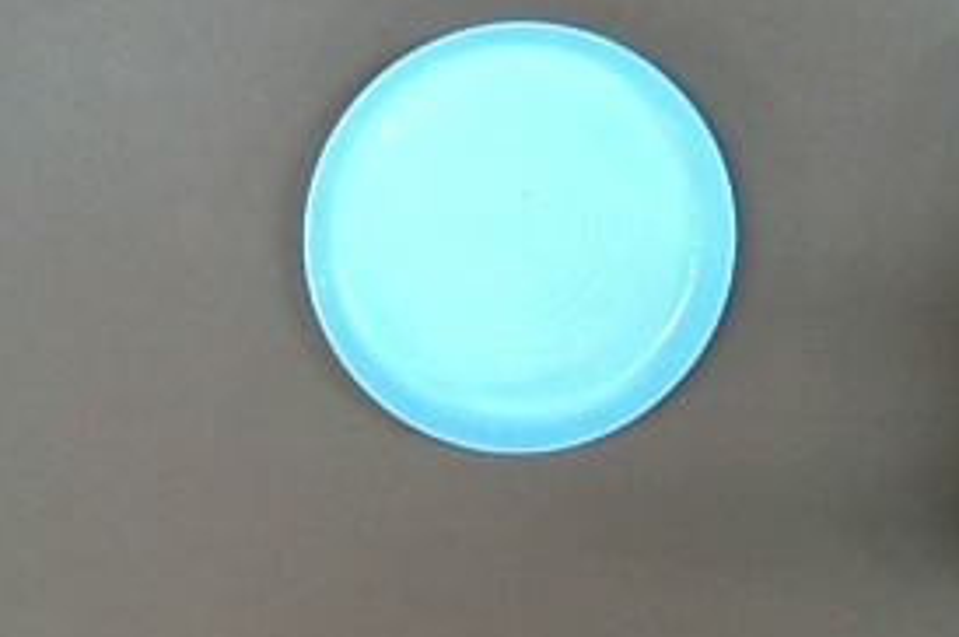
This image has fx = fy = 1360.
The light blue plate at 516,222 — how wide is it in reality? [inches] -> Probably around 7in.
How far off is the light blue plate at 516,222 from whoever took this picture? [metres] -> It's about 0.60m away.
